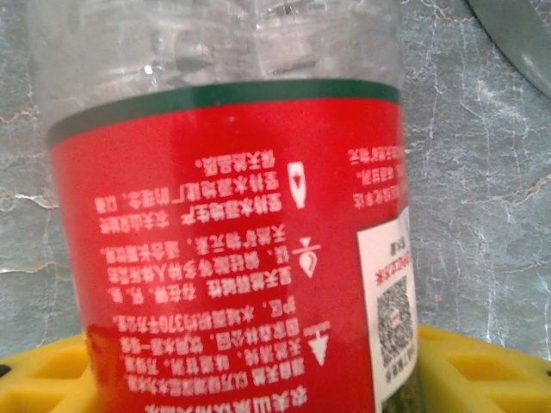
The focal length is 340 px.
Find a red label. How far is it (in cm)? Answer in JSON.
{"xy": [215, 219], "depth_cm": 4.8}
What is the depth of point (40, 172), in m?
0.094
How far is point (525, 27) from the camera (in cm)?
9.4
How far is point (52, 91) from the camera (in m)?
0.090
